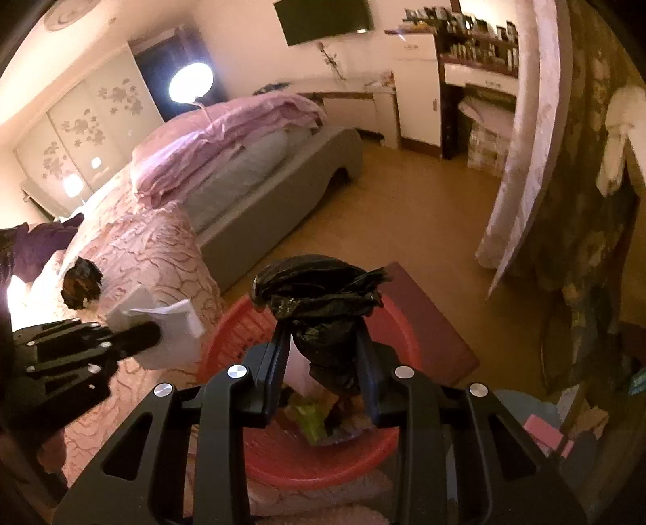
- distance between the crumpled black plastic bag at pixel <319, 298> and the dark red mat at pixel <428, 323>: 32.8 centimeters
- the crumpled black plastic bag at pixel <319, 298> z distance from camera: 10.3 centimeters
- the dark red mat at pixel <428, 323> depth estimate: 36.8 centimeters
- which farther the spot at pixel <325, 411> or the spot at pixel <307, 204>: The spot at pixel <307, 204>
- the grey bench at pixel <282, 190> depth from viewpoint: 99.6 centimeters
